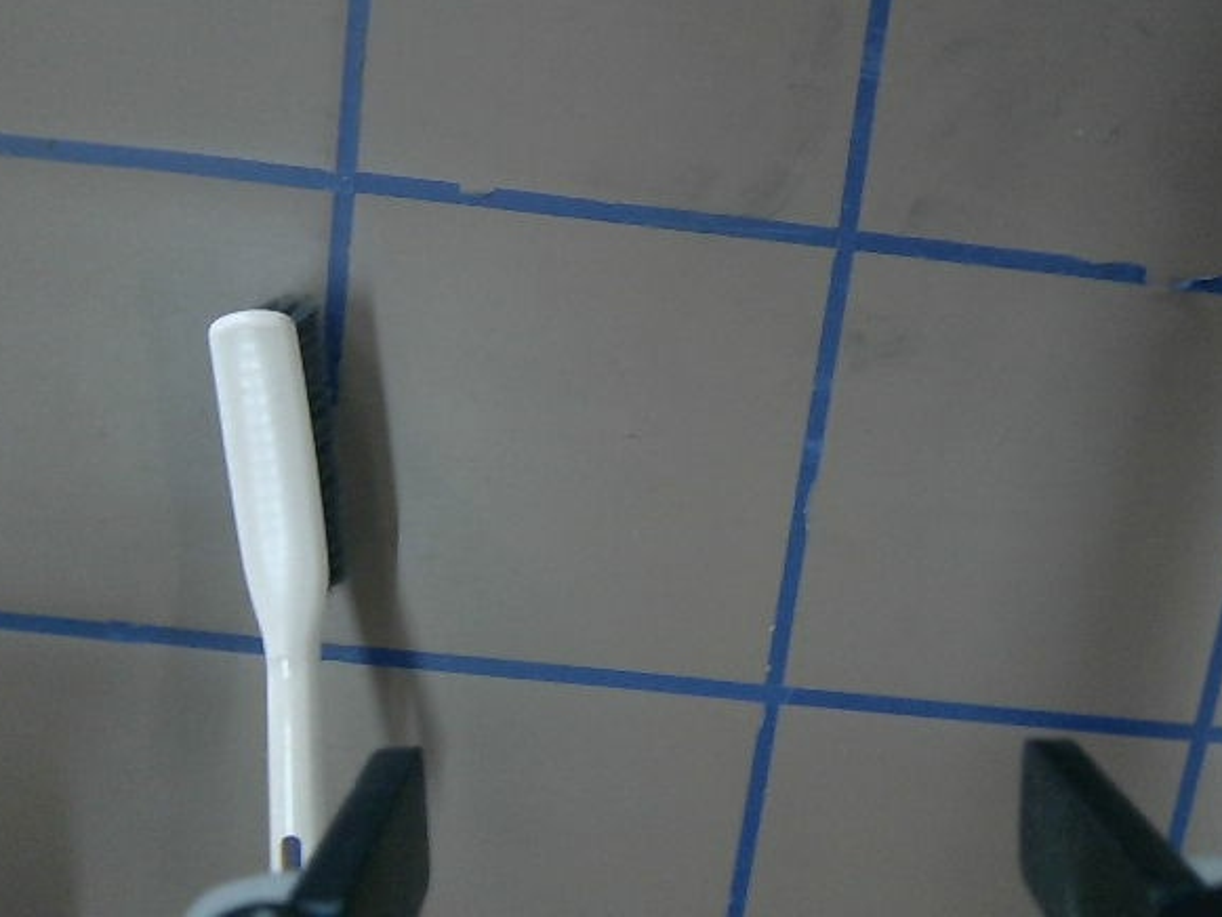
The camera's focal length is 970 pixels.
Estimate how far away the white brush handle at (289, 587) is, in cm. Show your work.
True size ≈ 3.3 cm
Edge pixels: (249, 592), (326, 583)
Apparent size = √((326 - 249)² + (592 - 583)²) = 78 px
Distance from the camera = focal length · true size / apparent size = 970 · 3.3 / 78 = 41.0 cm
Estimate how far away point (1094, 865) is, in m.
0.12
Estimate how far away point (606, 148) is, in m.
0.47
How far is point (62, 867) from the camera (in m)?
0.52
